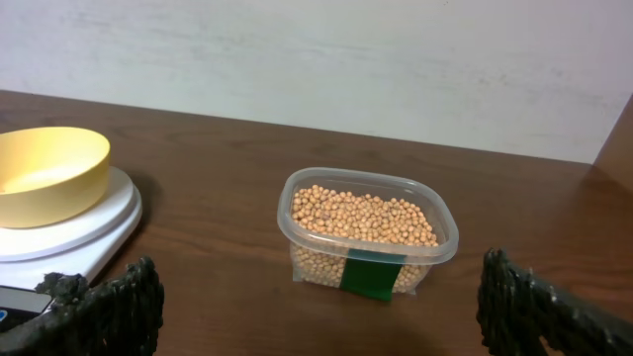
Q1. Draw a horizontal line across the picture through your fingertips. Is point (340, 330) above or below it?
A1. below

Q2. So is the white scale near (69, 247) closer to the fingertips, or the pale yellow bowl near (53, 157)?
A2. white scale

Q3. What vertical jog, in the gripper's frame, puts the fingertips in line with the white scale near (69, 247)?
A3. 9.4 cm down

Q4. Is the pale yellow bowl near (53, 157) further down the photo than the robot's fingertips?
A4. no

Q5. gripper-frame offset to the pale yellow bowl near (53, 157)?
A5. 26.5 cm to the left; 4.5 cm down; 22.8 cm forward

